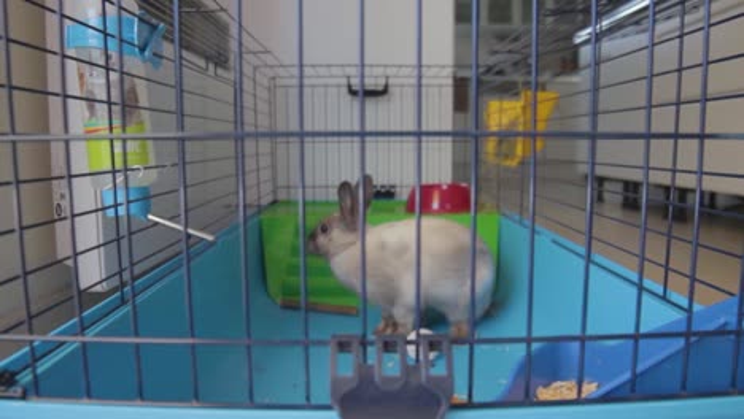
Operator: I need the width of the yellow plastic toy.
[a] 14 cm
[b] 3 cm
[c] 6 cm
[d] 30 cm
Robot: a
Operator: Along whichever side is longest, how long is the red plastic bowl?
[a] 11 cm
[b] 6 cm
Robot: a
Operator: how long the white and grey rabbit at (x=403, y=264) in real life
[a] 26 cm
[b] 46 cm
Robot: a
